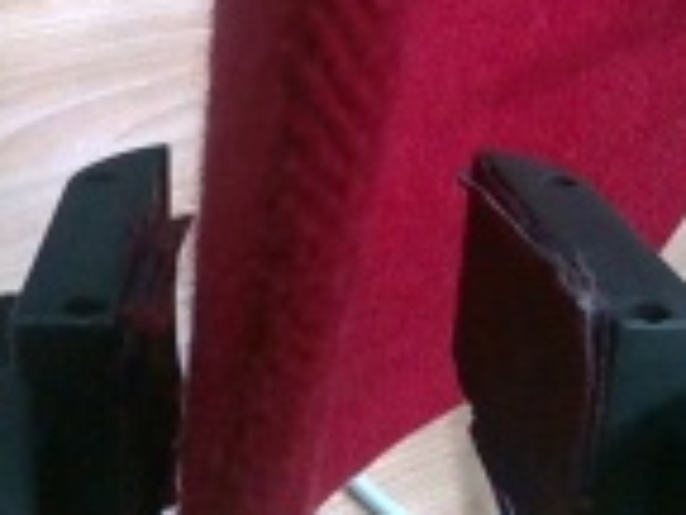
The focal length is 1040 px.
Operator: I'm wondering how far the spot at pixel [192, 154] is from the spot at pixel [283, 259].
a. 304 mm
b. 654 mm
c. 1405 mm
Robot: a
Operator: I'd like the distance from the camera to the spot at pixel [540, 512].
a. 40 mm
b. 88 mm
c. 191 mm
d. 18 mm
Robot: b
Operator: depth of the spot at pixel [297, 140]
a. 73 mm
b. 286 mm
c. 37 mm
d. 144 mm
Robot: a
